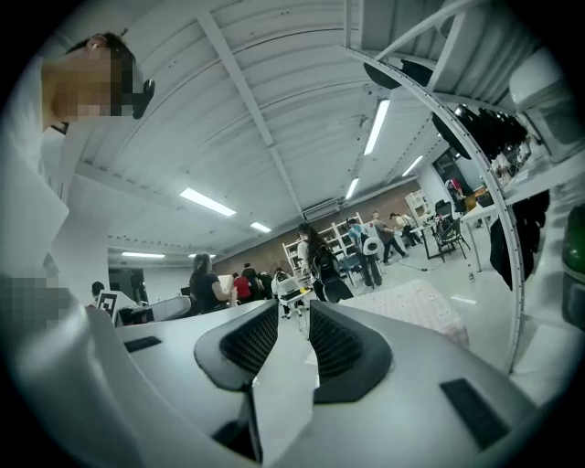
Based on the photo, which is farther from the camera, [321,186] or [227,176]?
[321,186]

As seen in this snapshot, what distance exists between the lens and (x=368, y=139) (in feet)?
6.594

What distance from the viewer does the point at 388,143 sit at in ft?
9.178

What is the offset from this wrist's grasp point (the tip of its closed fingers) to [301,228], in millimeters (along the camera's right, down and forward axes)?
(107, -174, 1698)

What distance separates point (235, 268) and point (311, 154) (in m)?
5.067

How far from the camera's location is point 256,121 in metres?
1.392

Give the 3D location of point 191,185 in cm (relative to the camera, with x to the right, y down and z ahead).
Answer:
(-182.2, -93.4, 206.2)

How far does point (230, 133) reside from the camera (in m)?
1.558

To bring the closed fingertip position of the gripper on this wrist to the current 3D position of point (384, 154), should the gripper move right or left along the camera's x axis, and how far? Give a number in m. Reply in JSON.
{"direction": "right", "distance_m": 2.628}

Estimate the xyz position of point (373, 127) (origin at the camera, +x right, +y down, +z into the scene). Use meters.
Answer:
(1.298, -1.789, 1.719)

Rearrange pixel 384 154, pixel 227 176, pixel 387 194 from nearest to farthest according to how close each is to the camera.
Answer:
pixel 227 176
pixel 384 154
pixel 387 194

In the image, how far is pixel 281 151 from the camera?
7.316 ft

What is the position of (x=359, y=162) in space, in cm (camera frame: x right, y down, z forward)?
(176.7, -201.0, 323.5)

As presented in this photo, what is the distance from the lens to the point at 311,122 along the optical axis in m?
1.825

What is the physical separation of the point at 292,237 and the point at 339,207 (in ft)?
7.178

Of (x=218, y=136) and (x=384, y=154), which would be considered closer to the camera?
(x=218, y=136)

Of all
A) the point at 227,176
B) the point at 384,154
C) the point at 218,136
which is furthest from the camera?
the point at 384,154

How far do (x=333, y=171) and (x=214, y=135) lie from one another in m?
2.872

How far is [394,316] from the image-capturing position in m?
0.575

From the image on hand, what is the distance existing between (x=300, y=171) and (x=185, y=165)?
89.46 inches

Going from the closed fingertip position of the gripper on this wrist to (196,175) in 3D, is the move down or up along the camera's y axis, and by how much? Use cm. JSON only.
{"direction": "up", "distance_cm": 109.6}

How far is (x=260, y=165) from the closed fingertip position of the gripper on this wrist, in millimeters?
2720

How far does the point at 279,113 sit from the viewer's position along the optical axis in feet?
5.013

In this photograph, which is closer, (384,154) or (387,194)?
(384,154)

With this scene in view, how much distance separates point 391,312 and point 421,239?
5312 mm

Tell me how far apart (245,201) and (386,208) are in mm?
5134

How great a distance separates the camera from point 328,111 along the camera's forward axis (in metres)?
1.676
